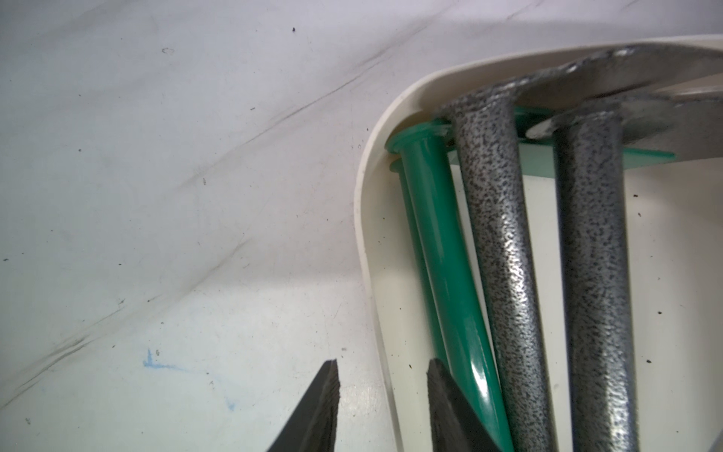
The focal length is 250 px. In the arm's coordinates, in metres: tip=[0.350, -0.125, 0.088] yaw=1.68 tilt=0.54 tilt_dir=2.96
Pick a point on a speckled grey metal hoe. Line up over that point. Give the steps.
Speckled grey metal hoe: at (641, 66)
Spot straight below the gripper: (353, 313)
Offset right in the image ≈ 0.079 m
Offset up in the image ≈ 0.095 m
Image right, in the arm's axes = (cos(yaw), sin(yaw)) = (cos(1.68), sin(1.68)) = (-0.109, 0.994)
Image up, in the arm's axes = (-sin(yaw), cos(yaw)) = (-0.994, -0.109)
Move = offset right * image right + offset up * image up = 0.079 * (-0.109, 0.994) + 0.095 * (-0.994, -0.109) = (-0.103, 0.068) m
Target = tip + move = (0.350, -0.125) + (-0.103, 0.068) = (0.247, -0.057) m
Distance to move = sqrt((-0.103)^2 + 0.068^2) = 0.123 m
Already lined up (within 0.02 m)? 0.123 >= 0.02, so no
